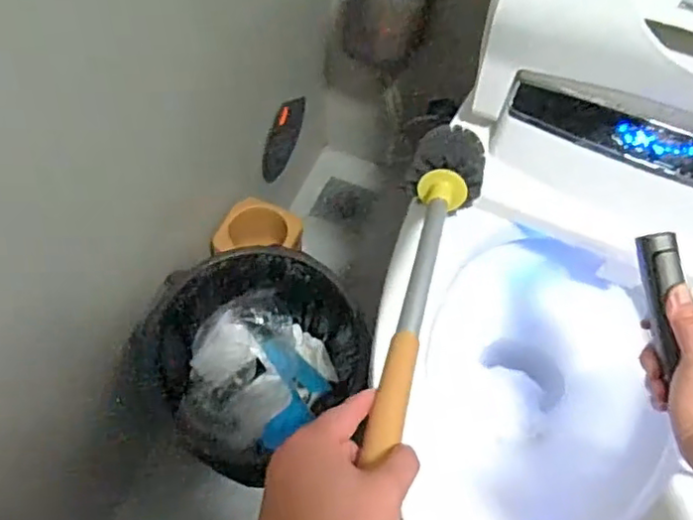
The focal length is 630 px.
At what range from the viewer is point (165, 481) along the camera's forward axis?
0.698 m

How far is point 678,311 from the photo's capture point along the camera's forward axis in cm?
49.9

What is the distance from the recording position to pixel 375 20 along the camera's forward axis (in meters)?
0.923

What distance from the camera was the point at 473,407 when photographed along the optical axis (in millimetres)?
793

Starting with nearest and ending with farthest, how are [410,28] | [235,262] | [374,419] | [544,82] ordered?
1. [374,419]
2. [544,82]
3. [235,262]
4. [410,28]

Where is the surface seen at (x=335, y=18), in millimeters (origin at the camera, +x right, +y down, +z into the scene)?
(-16, -349, 912)

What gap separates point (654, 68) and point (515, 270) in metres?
0.305

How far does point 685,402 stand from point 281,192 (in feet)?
2.348

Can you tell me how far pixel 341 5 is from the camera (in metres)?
0.900

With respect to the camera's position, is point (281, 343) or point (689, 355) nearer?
point (689, 355)

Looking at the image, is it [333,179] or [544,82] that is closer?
[544,82]

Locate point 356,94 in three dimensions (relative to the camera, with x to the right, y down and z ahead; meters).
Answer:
(0.015, -0.267, 1.022)

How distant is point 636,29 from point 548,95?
0.113 metres

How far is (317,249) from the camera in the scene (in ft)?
3.728

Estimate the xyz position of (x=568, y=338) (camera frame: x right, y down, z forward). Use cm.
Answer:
(28.3, 10.1, 82.1)

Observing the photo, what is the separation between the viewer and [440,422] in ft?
2.585

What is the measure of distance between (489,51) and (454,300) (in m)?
0.327

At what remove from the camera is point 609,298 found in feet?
2.643

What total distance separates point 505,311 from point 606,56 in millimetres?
341

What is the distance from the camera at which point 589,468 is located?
68.5cm

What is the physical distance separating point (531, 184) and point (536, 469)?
0.311 m

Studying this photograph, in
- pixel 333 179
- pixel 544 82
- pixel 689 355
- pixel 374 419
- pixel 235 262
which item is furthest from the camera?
pixel 333 179

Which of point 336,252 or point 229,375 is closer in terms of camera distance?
point 229,375
